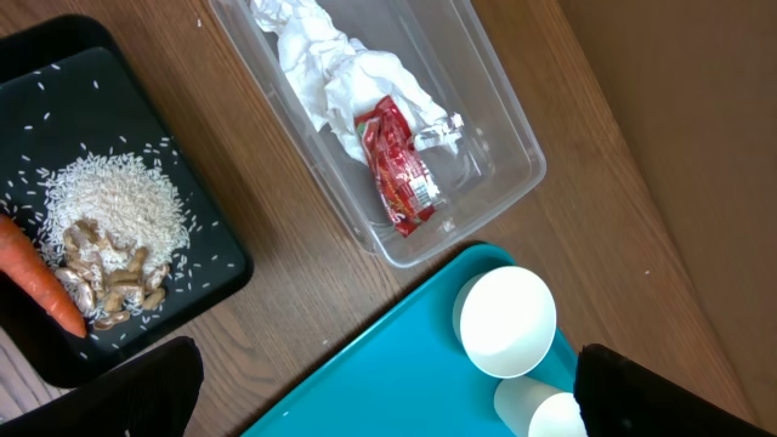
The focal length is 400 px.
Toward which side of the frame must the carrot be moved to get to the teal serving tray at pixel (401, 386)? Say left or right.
right
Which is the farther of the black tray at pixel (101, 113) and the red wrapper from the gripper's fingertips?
the black tray
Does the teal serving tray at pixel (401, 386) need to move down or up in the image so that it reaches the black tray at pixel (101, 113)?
up
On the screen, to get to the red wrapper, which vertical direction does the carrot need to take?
up
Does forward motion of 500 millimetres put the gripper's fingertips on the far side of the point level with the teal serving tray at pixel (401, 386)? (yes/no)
yes
